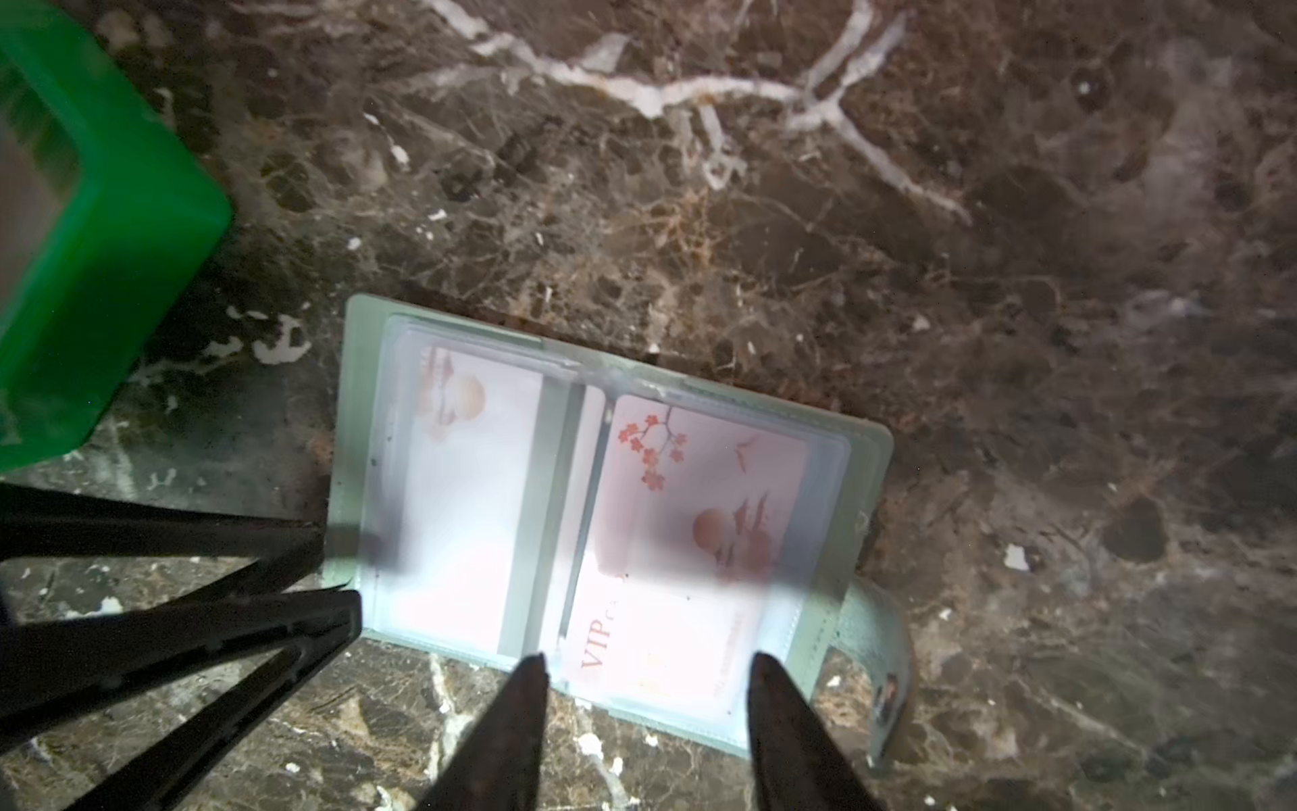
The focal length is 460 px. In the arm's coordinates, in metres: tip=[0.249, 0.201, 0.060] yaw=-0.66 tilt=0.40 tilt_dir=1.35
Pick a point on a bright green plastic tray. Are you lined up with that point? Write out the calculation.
Bright green plastic tray: pixel (105, 245)
Where the gripper would land: (663, 586)
Error right in the image ≈ -0.143 m
Error up in the image ≈ 0.090 m
Image right, in the arm's axes = (cos(yaw), sin(yaw)) = (cos(-0.66), sin(-0.66)) = (0.790, -0.613)
Image up, in the arm's axes = (-sin(yaw), cos(yaw)) = (0.613, 0.790)
Move = error right × image right + error up × image up = -0.143 × (0.790, -0.613) + 0.090 × (0.613, 0.790) = (-0.058, 0.159) m
Target = tip + move = (0.249, 0.201) + (-0.058, 0.159) = (0.191, 0.360) m
Length of the move = √((-0.058)² + 0.159²) = 0.169 m
Lined up (within 0.02 m)? 0.169 ≥ 0.02, so no
